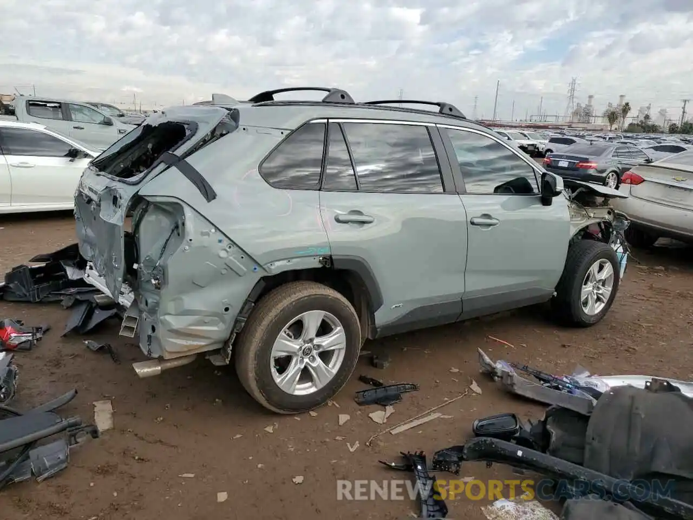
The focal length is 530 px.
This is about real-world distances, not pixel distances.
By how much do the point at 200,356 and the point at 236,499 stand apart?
111 centimetres

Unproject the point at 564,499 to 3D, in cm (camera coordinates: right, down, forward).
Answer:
(111, 121, 269)

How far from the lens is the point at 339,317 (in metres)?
3.34

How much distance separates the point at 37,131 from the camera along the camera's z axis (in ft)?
27.7

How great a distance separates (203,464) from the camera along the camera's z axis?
9.64 feet

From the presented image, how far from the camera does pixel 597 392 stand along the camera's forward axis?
3439 millimetres

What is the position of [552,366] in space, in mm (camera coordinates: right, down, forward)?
(1670, 867, 4293)

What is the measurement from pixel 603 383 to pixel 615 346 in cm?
129

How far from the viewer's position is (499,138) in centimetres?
425

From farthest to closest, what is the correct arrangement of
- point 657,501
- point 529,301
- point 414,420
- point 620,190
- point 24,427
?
point 620,190 → point 529,301 → point 414,420 → point 24,427 → point 657,501

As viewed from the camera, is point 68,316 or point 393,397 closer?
point 393,397

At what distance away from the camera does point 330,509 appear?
2.65 m

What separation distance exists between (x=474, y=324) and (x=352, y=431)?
220 cm

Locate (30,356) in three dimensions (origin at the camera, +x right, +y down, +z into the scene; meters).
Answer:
(-2.41, 0.74, 4.05)

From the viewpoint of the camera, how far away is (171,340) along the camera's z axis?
115 inches

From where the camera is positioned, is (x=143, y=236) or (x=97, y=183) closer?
(x=143, y=236)

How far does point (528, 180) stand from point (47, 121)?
1363cm

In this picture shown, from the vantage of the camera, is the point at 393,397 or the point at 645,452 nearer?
the point at 645,452

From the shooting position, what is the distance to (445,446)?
3.18m

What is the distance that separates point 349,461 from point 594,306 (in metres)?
3.18

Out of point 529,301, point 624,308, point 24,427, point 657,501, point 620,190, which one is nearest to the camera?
point 657,501

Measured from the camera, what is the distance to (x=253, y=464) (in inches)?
116

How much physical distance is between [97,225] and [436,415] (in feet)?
8.38
